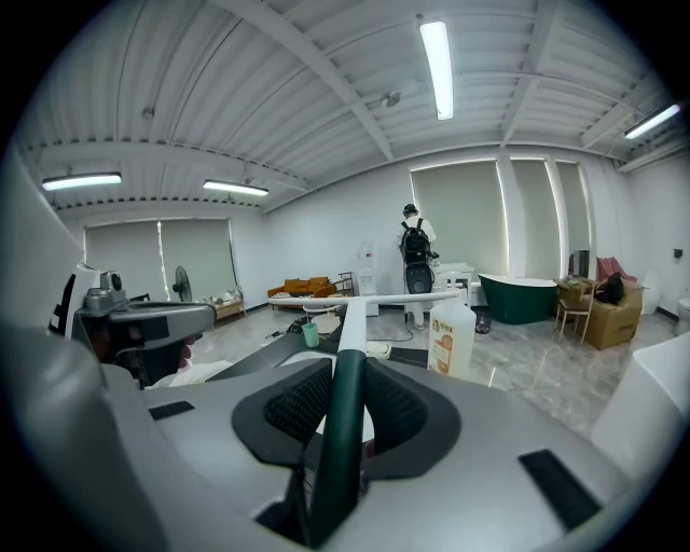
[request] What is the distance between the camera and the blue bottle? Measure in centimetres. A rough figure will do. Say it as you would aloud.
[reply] Can't see any blue bottle.
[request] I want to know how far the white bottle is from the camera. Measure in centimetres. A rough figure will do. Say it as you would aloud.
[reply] Thirty-three centimetres.
